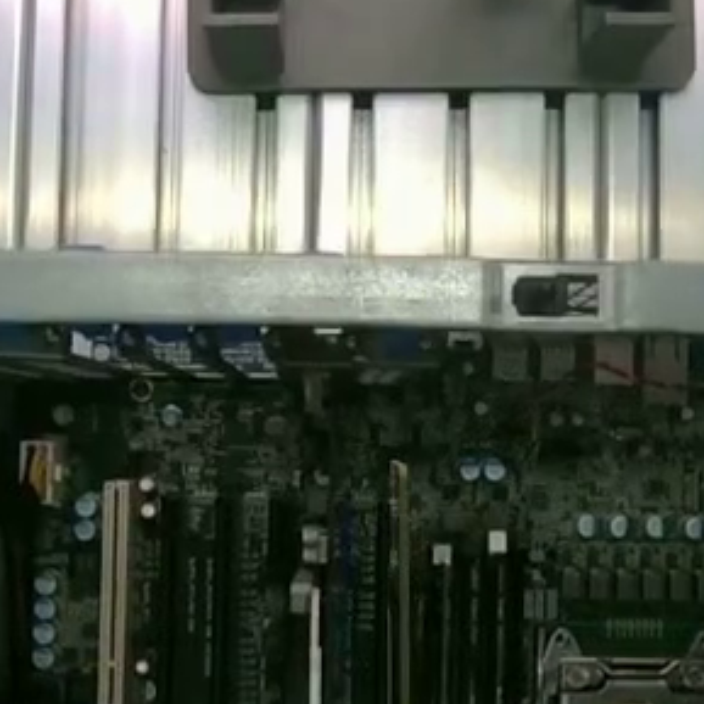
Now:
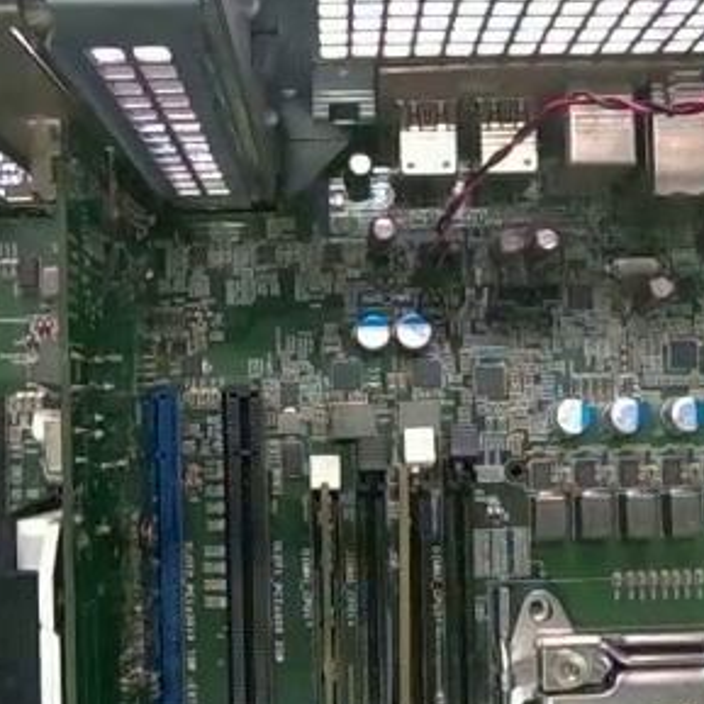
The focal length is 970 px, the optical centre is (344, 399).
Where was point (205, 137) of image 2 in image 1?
[397, 376]
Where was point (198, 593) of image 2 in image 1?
[354, 621]
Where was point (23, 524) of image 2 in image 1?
[294, 586]
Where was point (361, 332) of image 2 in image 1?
[463, 469]
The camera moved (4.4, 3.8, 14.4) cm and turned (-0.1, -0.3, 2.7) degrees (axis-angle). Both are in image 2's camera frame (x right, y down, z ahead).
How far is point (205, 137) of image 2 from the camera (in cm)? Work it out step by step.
Same point in image 1: (397, 376)
Lens distortion: small
With the camera's turn undone = (397, 376) rotated by (0.1, 0.3, -2.7) degrees = (401, 372)
Disparity in y = 372 - 137 = 235 px
Pixels from centre = 372 - 399 = -27 px
Depth = (focal length × move down - pixels from centre × move ahead) / disparity = (970 × 3.8 - (-27) × 14.4) / 235 = (3686 - (-388.8)) / 235 = 4074.8 / 235 = 17.3 cm
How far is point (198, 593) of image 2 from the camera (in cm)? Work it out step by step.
Same point in image 1: (354, 621)
Lens distortion: small
With the camera's turn undone = (354, 621) rotated by (0.1, 0.3, -2.7) degrees = (369, 618)
Disparity in x = 369 - 198 = 171 px
Pixels from centre = 369 - 344 = 25 px
Depth = (focal length × move right - pixels from centre × move ahead) / disparity = (970 × 4.4 - 25 × 14.4) / 171 = (4268 - 360) / 171 = 3908 / 171 = 22.9 cm
